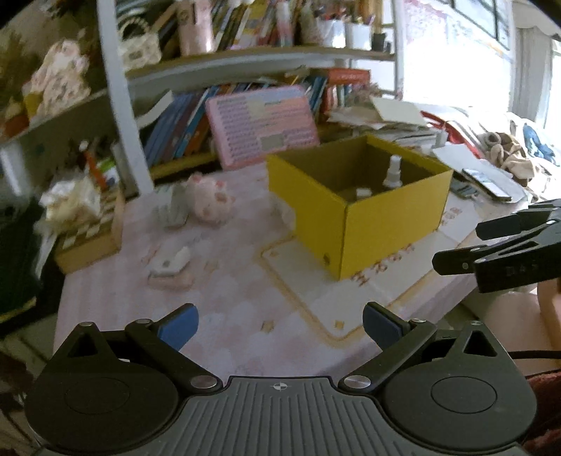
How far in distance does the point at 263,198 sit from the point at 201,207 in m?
0.144

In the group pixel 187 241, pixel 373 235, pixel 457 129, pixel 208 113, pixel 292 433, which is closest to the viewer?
pixel 292 433

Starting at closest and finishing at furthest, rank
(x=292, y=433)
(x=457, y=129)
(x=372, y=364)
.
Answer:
1. (x=292, y=433)
2. (x=372, y=364)
3. (x=457, y=129)

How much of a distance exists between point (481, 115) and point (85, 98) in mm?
2358

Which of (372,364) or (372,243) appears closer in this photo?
(372,364)

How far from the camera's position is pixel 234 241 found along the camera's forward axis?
43.6 cm

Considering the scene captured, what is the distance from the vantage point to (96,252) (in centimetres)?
41.2

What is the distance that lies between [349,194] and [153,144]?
55.0 cm

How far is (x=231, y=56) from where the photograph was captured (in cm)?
56.9

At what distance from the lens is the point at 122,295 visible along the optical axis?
1.144 ft

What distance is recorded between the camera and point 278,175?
415mm

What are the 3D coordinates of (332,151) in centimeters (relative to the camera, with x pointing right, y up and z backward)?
(9.9, 17.6, -48.2)

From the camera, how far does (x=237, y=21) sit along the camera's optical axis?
551 millimetres

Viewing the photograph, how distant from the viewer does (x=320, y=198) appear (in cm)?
31.8

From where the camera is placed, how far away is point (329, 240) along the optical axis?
33.5cm

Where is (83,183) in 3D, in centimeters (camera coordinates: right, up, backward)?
(-42.9, 12.5, -43.7)

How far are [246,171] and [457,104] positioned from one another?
1802 millimetres

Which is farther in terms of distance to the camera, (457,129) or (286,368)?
(457,129)

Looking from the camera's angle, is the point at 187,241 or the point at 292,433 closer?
the point at 292,433

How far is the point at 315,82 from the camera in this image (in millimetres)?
781

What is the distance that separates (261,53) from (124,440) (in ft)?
2.774

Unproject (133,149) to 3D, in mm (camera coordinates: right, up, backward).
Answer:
(-371, 230, -550)

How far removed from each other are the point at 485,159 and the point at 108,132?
2.040m
